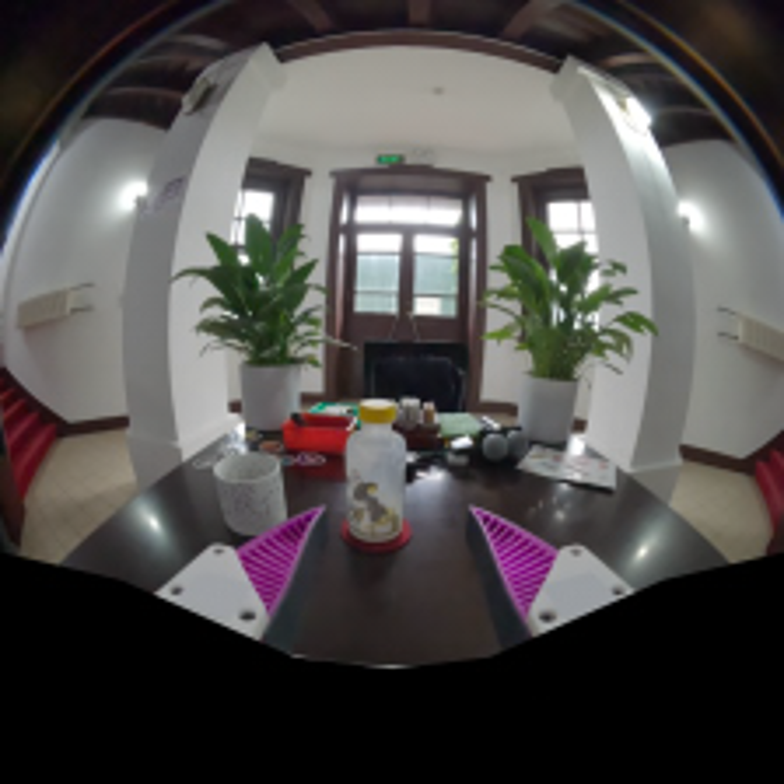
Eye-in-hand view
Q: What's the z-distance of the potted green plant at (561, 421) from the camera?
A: Approximately 66.1cm
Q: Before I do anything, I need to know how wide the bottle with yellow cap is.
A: Approximately 6.1cm
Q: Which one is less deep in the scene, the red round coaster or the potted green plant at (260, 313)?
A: The red round coaster
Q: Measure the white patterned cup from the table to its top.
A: Approximately 7.8cm
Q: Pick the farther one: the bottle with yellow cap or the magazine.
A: The magazine
